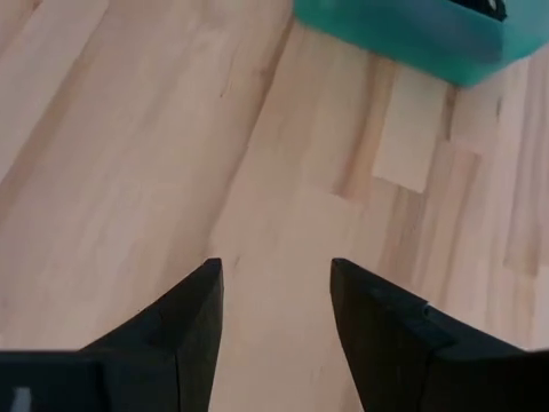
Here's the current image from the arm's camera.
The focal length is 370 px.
The separation between the fingertips and the teal tray at pixel (430, 33) measures 251 millimeters.
